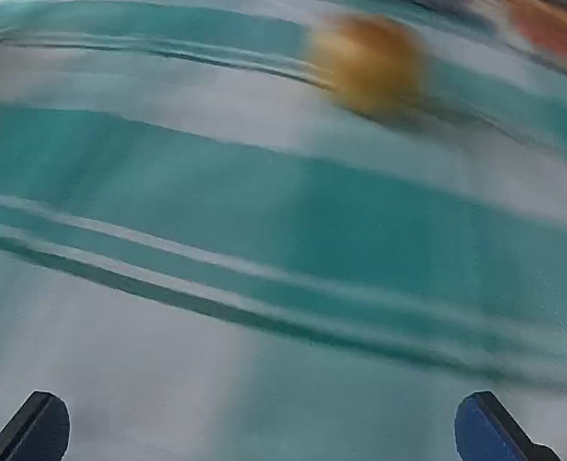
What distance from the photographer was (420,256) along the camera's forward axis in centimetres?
18.0

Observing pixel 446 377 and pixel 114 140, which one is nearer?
pixel 446 377

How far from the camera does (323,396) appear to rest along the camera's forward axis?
0.14 m

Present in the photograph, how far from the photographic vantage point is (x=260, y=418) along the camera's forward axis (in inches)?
5.05

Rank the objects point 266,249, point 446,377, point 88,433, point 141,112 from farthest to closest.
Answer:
point 141,112, point 266,249, point 446,377, point 88,433

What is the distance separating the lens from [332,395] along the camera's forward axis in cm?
13.6

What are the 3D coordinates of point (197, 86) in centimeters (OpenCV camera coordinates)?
(-4.8, -8.3, 25.0)

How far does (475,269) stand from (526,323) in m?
0.03

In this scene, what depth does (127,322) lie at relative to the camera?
0.14 metres

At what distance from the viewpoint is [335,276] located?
169 mm

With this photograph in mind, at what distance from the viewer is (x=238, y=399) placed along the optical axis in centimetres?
13.2

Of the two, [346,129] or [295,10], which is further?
[295,10]

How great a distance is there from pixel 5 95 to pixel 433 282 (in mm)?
256

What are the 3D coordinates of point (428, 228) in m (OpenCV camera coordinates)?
(0.063, -0.002, 0.192)

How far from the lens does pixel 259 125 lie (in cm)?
22.8

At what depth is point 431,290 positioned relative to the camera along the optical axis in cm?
16.9

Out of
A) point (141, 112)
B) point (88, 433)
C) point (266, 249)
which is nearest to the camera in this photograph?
point (88, 433)

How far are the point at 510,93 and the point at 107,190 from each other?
28.6cm

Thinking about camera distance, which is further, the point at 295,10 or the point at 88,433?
the point at 295,10

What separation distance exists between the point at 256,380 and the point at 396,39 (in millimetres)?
184

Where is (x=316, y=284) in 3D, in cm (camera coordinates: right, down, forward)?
(1.2, 1.9, 16.5)

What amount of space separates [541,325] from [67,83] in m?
0.28

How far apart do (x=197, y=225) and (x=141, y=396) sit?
0.07 m
